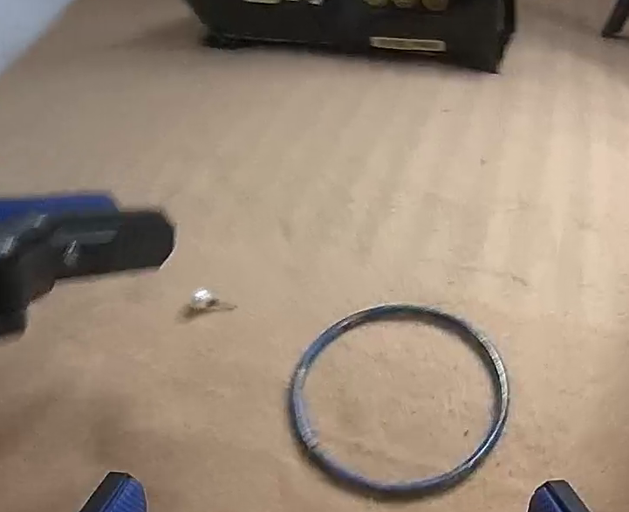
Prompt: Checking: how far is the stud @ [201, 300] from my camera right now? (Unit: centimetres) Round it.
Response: About 21 centimetres.

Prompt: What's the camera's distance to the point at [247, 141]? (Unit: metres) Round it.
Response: About 0.29 metres.

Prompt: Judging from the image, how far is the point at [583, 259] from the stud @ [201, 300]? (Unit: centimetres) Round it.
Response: About 15 centimetres.

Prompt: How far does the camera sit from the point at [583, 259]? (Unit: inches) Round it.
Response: About 8 inches.

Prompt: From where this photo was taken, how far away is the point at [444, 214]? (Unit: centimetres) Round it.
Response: About 22 centimetres.

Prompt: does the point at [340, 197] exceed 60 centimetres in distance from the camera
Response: No.

